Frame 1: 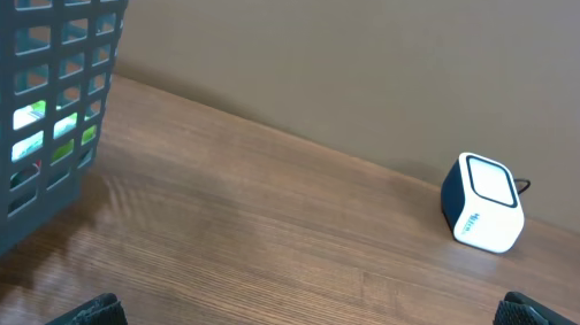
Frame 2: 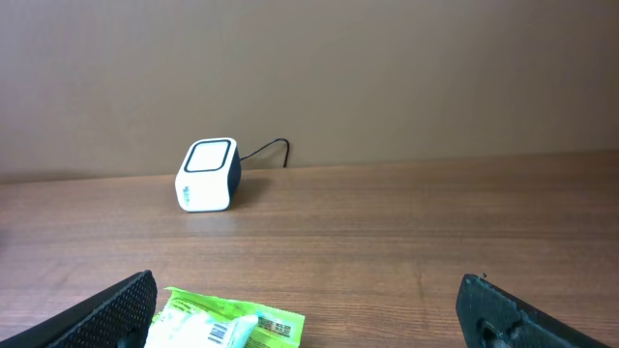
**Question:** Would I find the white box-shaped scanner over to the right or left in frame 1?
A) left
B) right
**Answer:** B

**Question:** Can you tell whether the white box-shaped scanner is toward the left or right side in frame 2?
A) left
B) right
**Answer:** A

